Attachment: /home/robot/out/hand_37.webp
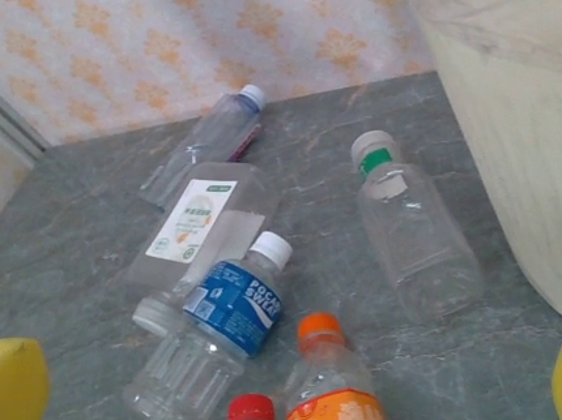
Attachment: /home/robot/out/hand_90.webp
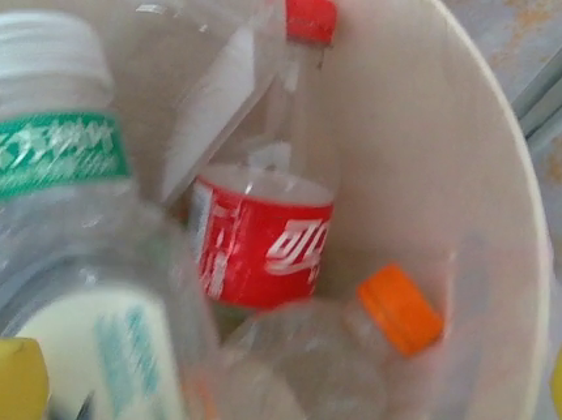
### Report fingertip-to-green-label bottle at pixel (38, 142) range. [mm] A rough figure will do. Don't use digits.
eighty-two millimetres

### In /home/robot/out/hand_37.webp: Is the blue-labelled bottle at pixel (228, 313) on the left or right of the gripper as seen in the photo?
left

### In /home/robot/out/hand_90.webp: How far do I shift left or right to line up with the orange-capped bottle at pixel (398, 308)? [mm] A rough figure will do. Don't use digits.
right by thirty-three millimetres

